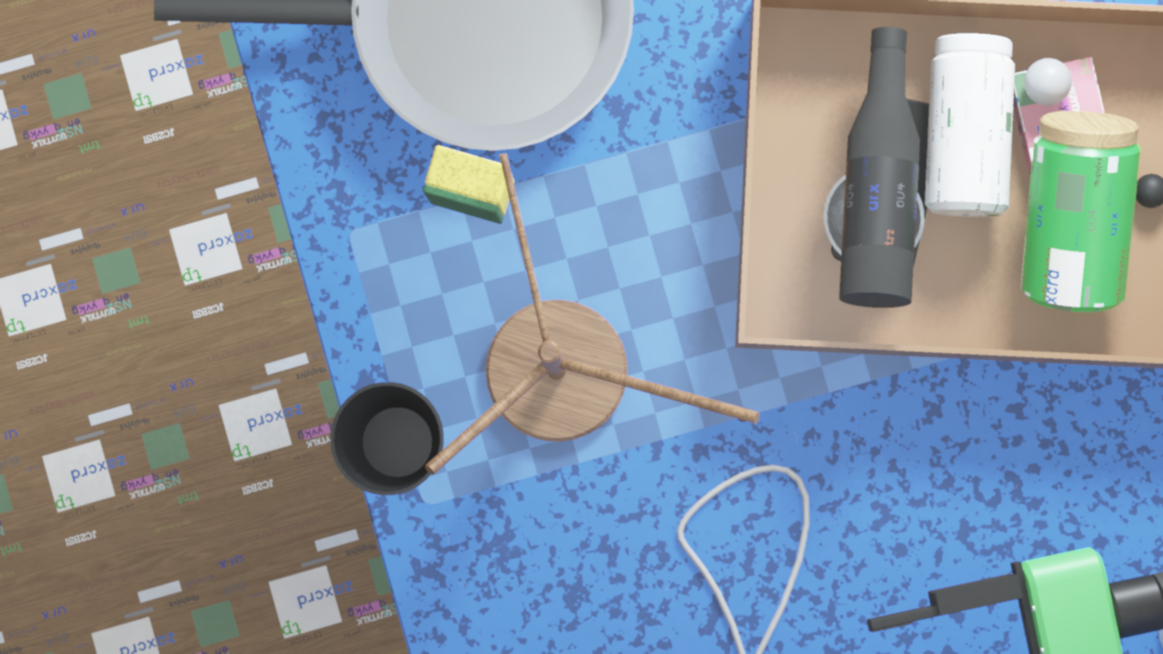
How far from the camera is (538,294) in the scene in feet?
7.46

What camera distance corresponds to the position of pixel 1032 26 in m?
2.59

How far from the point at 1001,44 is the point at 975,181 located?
0.391ft

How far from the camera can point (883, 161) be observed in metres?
2.47

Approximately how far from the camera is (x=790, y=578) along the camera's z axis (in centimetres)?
255.8

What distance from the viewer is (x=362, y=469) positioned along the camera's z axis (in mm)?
2422

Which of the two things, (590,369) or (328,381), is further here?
(328,381)

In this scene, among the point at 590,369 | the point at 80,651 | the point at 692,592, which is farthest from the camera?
the point at 80,651

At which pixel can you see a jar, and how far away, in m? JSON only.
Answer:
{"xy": [1080, 211], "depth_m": 2.466}

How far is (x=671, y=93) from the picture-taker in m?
2.59

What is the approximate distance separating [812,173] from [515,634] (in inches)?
18.53

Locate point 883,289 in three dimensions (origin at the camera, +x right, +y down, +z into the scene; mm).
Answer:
(246, -31, 2448)

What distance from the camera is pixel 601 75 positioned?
256.4 cm

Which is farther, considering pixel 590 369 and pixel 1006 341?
pixel 1006 341

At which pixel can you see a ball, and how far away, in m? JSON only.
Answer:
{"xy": [1149, 191], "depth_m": 2.547}

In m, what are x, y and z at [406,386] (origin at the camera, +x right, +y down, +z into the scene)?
(-0.138, 0.047, 2.364)

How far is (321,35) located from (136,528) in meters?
1.02

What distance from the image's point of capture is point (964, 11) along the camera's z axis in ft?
8.40

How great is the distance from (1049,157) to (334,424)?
628 mm
